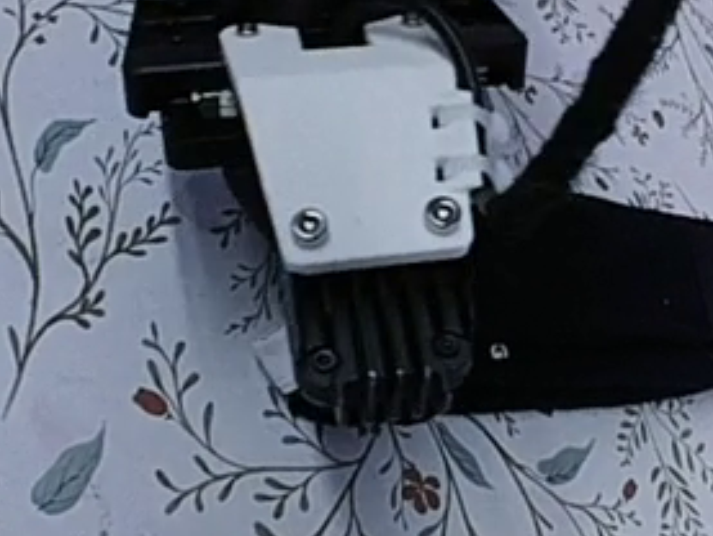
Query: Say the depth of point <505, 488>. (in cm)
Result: 29.7 cm.
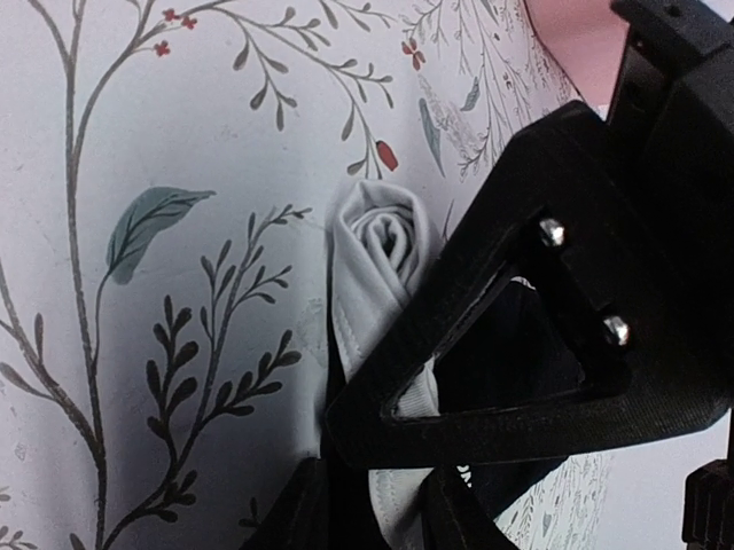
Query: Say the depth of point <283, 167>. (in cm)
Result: 9.5 cm.
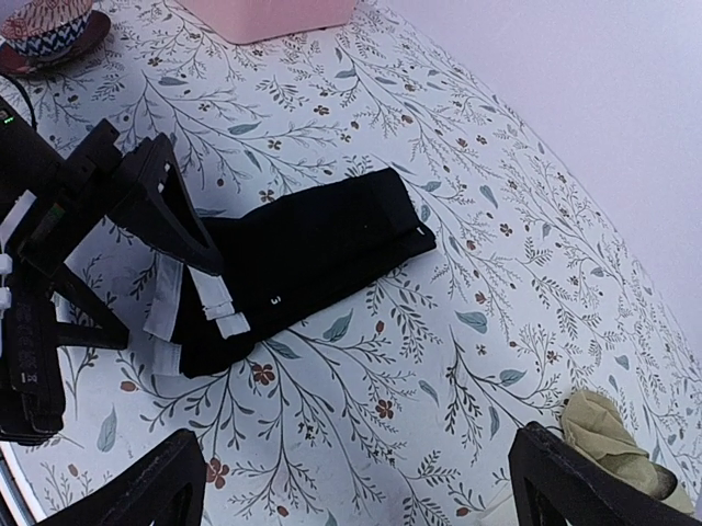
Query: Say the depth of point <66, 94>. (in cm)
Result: 28.8 cm.
